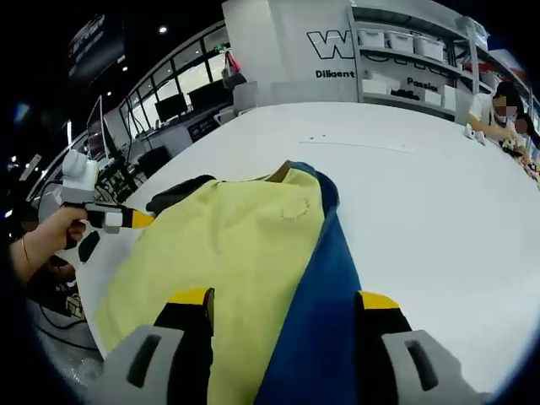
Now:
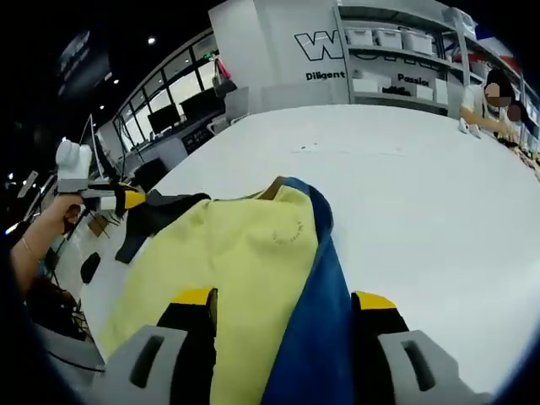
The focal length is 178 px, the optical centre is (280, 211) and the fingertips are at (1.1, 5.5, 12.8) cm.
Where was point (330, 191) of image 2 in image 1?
[337, 178]
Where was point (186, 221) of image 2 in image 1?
[191, 200]
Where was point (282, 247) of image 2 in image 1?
[288, 224]
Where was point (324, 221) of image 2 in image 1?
[331, 201]
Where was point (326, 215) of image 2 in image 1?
[333, 196]
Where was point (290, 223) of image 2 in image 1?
[298, 202]
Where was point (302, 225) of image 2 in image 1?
[309, 204]
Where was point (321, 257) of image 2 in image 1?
[327, 232]
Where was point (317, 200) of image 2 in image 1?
[325, 183]
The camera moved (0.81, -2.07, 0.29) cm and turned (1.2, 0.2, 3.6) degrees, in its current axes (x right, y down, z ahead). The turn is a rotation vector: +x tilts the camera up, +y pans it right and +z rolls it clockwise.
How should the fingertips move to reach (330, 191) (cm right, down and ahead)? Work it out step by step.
In image 1: (337, 178)
Lens distortion: too large to triangulate
Depth ≈ 26.9 cm
Right of the camera ≈ 7.8 cm
Down from the camera ≈ -3.0 cm
From the fingertips = (right, down, depth) - fingertips = (7.8, -3.0, 26.9) - (1.1, 5.5, 12.8) = (6.7, -8.5, 14.1) cm
Would the fingertips close on that exact spot? no
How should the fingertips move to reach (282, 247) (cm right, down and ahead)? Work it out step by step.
In image 1: (288, 224)
Lens distortion: small
Without the rotation = (288, 224) rotated by (-1.2, -0.2, -3.6) degrees = (288, 227)
Parallax in y = 227 - 247 = -20 px
Pixels from centre = 227 - 211 = 16 px
Depth = (focal length · move down - pixels from centre · move ahead) / parallax = (178 · (-2.07) - 16 · 0.29) / (-20) = (-368.46 - 4.64) / (-20) = -373.1 / (-20) = 18.7 cm
Right of the camera = (x - centre x) · depth / focal length = (282 - 280) · 18.7 / 178 = 0.2 cm
Down from the camera = (y - centre y) · depth / focal length = (247 - 211) · 18.7 / 178 = 3.8 cm
From the fingertips = (right, down, depth) - fingertips = (0.2, 3.8, 18.7) - (1.1, 5.5, 12.8) = (-0.9, -1.7, 5.9) cm
Would the fingertips close on that exact spot? no
